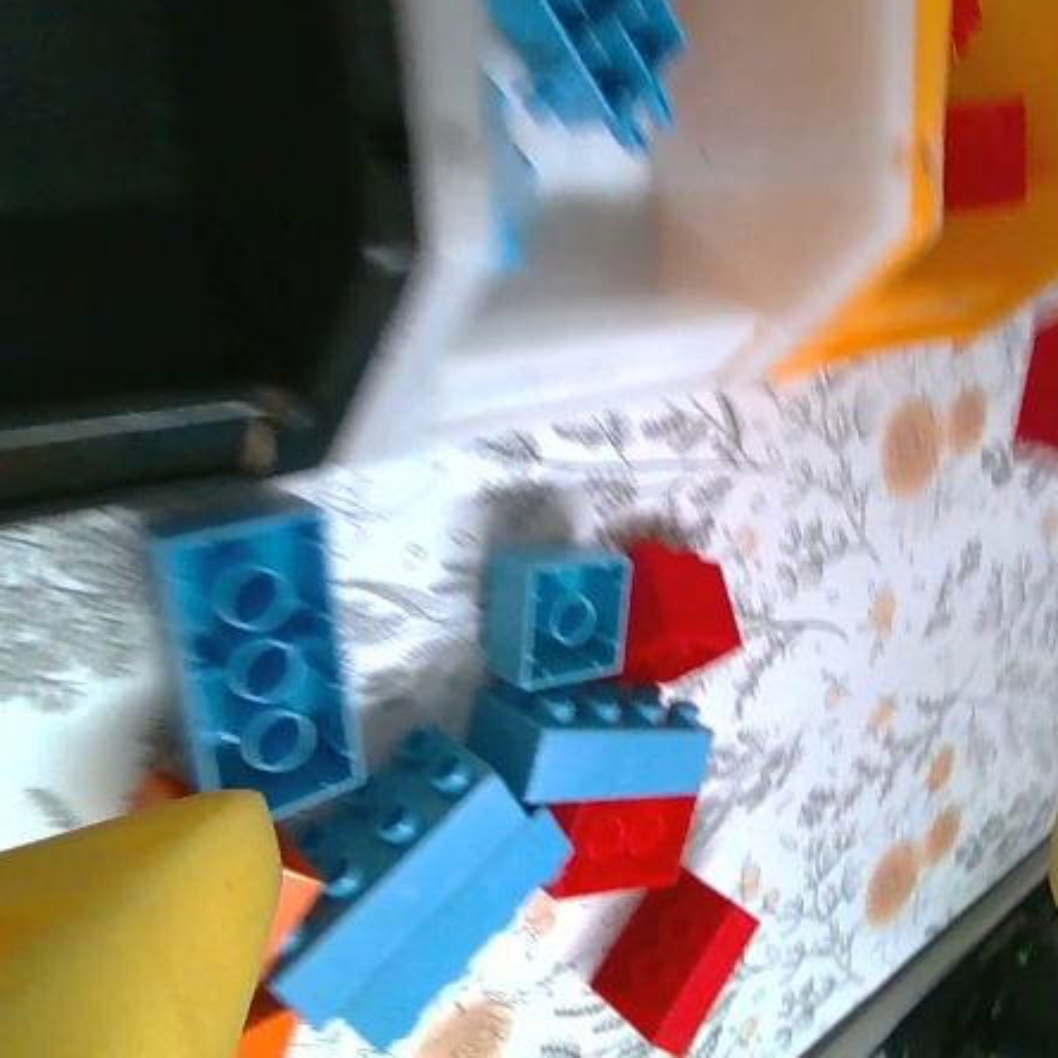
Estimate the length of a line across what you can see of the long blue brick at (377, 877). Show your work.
True size: about 3.4 cm
Endpoints: (320, 820), (423, 922)
Size in pixels = sqrt((423 - 320)^2 + (922 - 820)^2) = 145 px
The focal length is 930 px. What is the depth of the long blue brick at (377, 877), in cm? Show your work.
Depth = focal length * true size / size in pixels = 930 * 3.4 / 145 = 21.8 cm
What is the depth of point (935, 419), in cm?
37.3
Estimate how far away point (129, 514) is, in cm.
18.6
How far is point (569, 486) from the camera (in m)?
0.258
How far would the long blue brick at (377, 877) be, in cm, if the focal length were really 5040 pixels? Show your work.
Depth = focal length * true size / size in pixels = 5040 * 3.4 / 145 = 118.2 cm
